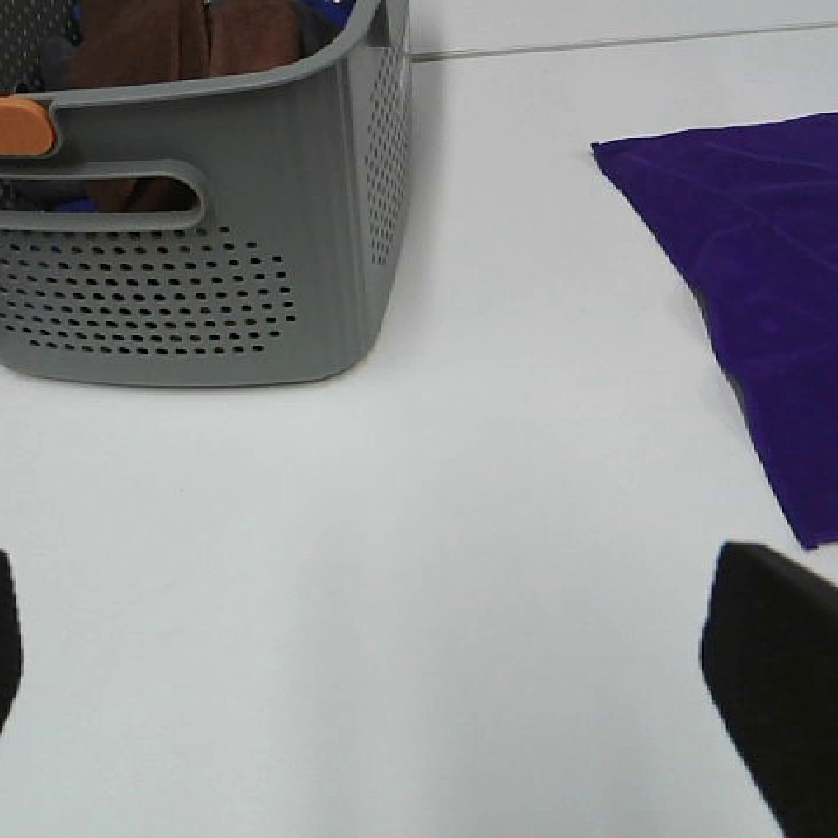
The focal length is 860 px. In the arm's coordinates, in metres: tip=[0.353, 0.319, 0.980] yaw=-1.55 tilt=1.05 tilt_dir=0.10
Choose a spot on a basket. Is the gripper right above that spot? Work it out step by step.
Basket: at (185, 245)
Going straight down, the gripper lands: below the picture
Error right in the picture ≈ -0.098 m
Error up in the picture ≈ 0.248 m
Picture right, in the arm's axes = (cos(yaw), sin(yaw)) = (cos(-1.55), sin(-1.55)) = (0.021, -1.000)
Picture up, in the arm's axes = (-sin(yaw), cos(yaw)) = (1.000, 0.021)
Move = error right × picture right + error up × picture up = -0.098 × (0.021, -1.000) + 0.248 × (1.000, 0.021) = (0.246, 0.103) m
New position = tip + move = (0.353, 0.319) + (0.246, 0.103) = (0.599, 0.422) m
Distance to move = √(0.246² + 0.103²) = 0.267 m
Lined up (within 0.02 m)? 0.267 ≥ 0.02, so no
